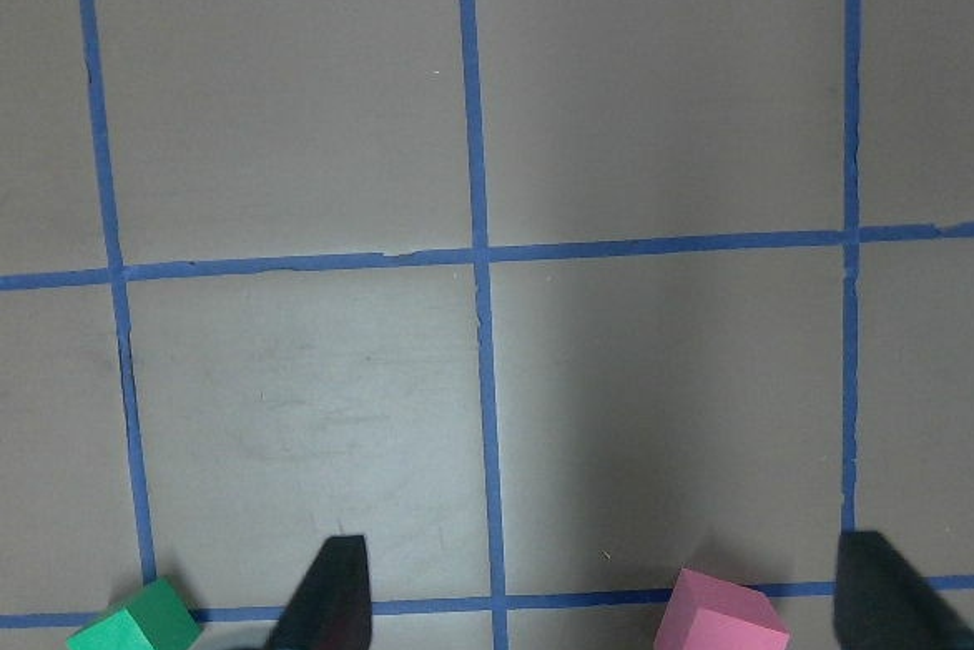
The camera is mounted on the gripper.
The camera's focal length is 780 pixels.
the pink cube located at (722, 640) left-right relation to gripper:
right
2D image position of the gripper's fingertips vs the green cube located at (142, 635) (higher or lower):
higher
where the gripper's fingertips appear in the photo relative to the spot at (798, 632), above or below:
above
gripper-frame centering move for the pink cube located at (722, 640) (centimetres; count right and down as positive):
8.9, 19.2
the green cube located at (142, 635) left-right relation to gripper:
left
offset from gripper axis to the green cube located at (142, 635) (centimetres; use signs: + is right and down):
-27.4, 20.2
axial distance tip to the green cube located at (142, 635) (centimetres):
29.2
